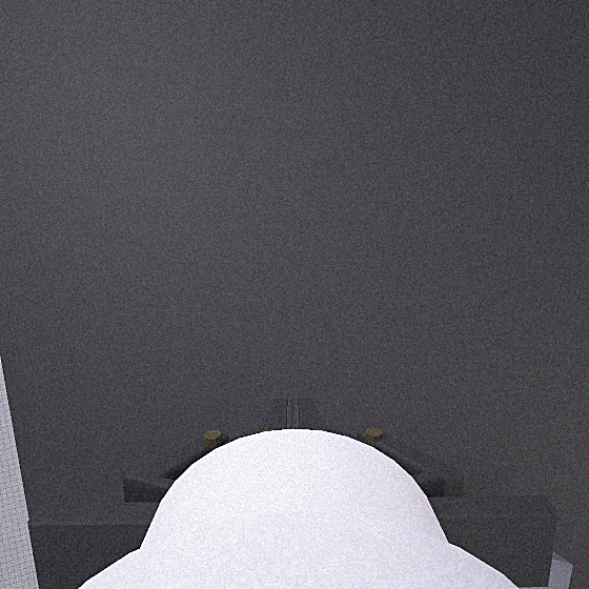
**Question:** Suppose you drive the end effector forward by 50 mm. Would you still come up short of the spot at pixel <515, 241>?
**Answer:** Yes

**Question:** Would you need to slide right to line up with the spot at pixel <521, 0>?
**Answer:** Yes

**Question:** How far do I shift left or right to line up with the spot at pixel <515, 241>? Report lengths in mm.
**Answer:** Right 129 mm

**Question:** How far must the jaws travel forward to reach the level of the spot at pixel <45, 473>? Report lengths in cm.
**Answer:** 3.6 cm

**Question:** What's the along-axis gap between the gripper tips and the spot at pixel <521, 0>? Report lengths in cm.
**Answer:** 14.9 cm

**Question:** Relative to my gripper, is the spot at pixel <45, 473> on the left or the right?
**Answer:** Left

